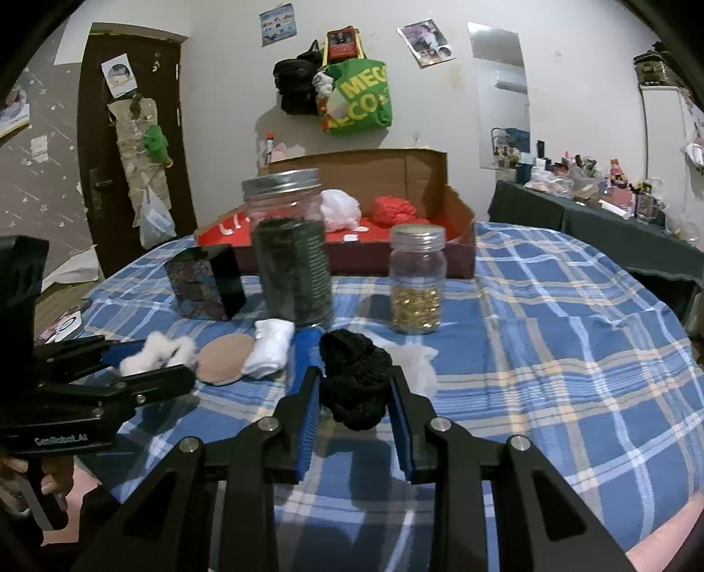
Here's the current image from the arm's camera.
Question: What's the length of the vector from the tall dark jar near (293, 260) to the black knitted ball near (357, 379) in cm? Just the number.
Answer: 10.7

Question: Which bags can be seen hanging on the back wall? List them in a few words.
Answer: A black bag, a green and yellow bag

Question: please estimate depth for the open cardboard box near (396, 176)
Give it in cm. Just the number.
Answer: 46.4

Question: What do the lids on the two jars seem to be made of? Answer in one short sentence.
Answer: The lids seem to be made of metal.

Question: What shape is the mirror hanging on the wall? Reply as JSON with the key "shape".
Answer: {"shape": "rectangular"}

Question: Quick one: how much further out is the blue plaid cloth near (550, 330) than the black knitted ball near (357, 379) in cm? Just the number.
Answer: 7.9

